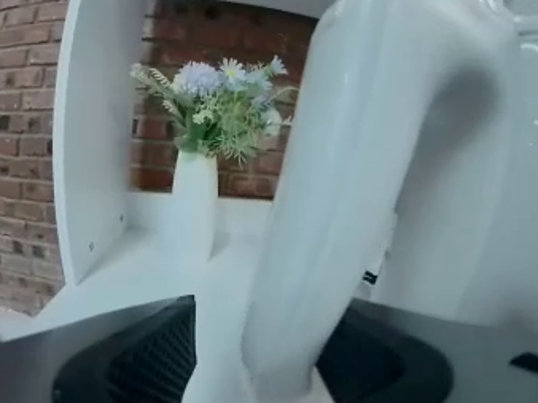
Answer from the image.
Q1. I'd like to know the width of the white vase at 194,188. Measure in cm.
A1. approx. 6cm

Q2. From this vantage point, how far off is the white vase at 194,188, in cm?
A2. approx. 36cm

